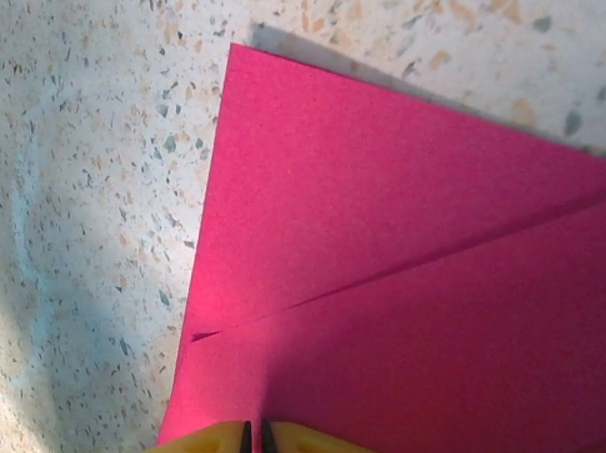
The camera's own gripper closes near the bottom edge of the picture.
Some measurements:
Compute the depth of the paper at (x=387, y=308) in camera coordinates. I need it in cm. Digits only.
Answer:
7.0
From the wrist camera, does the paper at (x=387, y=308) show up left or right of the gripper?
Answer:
right
